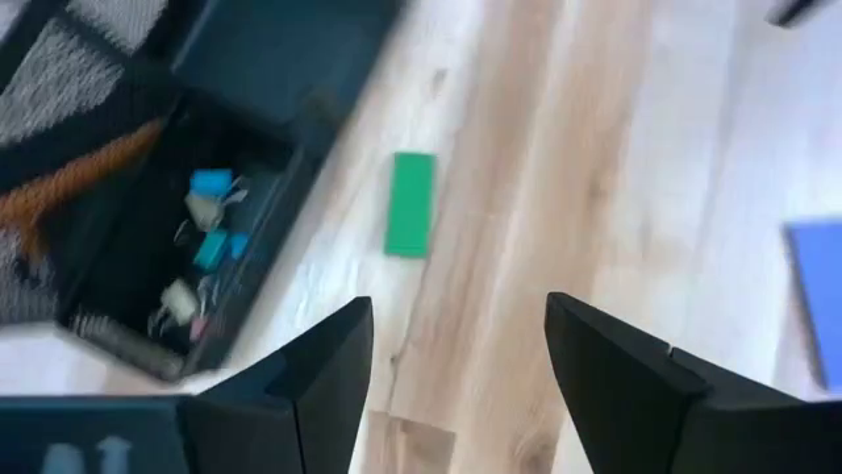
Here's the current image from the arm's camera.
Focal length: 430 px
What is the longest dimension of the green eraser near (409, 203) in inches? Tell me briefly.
1.9 in, roughly.
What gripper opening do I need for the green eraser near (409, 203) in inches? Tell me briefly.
roughly 0.8 in
